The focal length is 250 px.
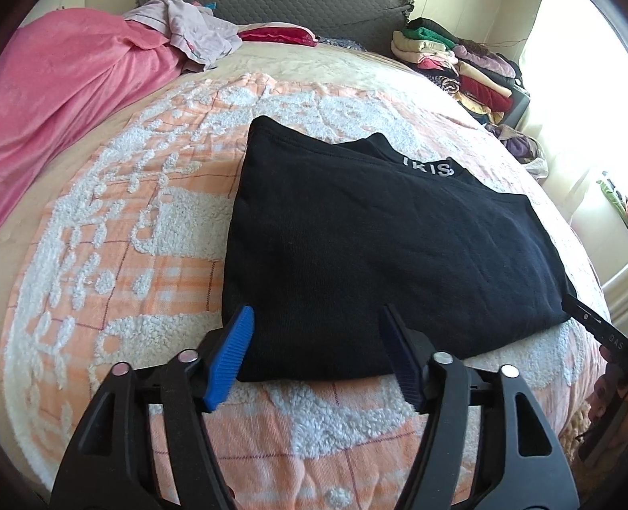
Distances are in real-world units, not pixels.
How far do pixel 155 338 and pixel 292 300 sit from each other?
9.0 cm

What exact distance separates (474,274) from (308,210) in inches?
5.72

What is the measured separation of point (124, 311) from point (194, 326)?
56mm

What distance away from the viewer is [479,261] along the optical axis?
178 millimetres

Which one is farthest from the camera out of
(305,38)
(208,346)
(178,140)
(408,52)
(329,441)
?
(408,52)

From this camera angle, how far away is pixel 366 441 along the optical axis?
0.111 m

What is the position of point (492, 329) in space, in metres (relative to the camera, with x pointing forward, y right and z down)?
(0.150, 0.140, 0.060)

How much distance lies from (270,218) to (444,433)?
152 mm

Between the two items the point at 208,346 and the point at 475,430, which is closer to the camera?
the point at 208,346

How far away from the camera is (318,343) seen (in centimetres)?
13.0

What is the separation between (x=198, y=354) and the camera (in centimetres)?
7.3

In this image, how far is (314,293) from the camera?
0.463 ft

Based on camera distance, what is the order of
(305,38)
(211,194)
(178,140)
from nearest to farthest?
(211,194), (178,140), (305,38)

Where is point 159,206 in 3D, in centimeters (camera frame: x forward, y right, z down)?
(18.3, -13.6, -4.2)

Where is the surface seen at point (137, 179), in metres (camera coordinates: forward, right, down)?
(0.197, -0.181, -0.076)

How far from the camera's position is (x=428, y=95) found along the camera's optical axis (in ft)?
2.258

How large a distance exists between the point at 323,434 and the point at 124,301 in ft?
0.504

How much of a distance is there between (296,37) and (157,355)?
59.09 inches

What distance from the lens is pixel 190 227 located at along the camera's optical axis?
178 millimetres

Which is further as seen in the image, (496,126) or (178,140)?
(496,126)

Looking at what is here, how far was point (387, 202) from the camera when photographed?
0.644ft

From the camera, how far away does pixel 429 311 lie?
0.488 ft

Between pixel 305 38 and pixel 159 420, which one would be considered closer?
pixel 159 420
